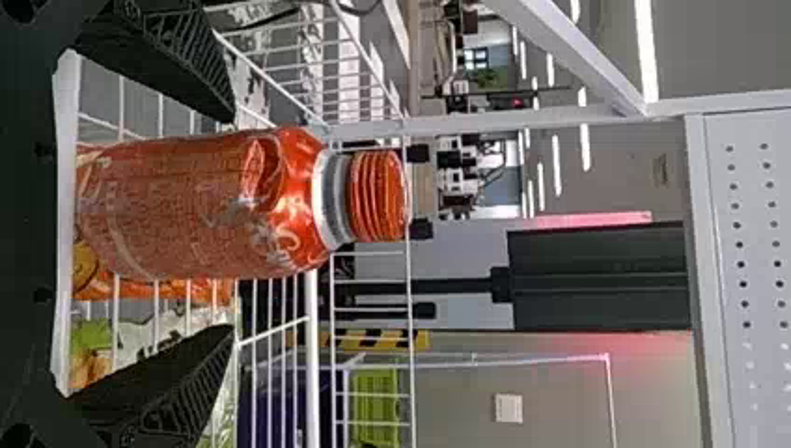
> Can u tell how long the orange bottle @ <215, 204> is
Approximately 13.7 cm
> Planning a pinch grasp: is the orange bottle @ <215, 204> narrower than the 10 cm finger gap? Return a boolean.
True
